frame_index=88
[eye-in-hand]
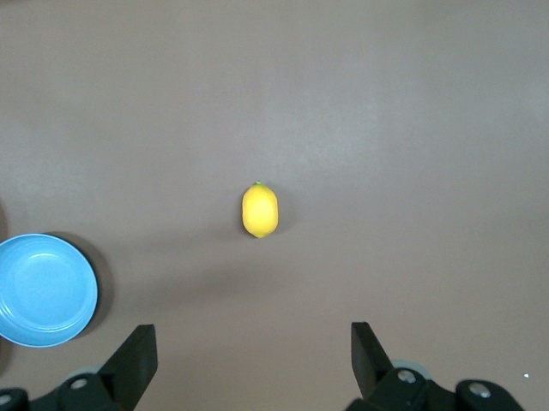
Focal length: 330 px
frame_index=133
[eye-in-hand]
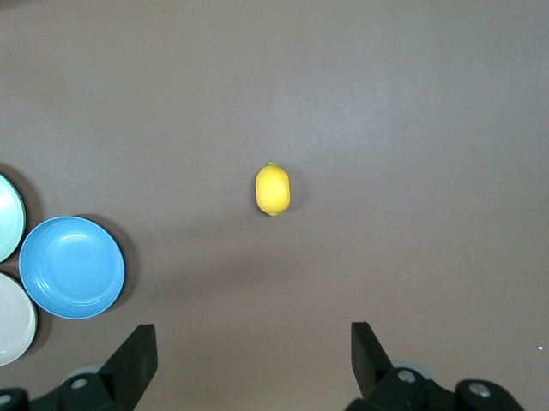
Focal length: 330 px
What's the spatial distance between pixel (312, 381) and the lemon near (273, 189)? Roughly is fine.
About 397mm
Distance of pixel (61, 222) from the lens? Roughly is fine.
About 603mm
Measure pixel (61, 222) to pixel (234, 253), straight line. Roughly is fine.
About 322mm
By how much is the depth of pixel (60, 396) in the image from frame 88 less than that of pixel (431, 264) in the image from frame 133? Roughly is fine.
519mm
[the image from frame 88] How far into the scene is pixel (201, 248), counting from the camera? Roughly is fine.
About 585mm
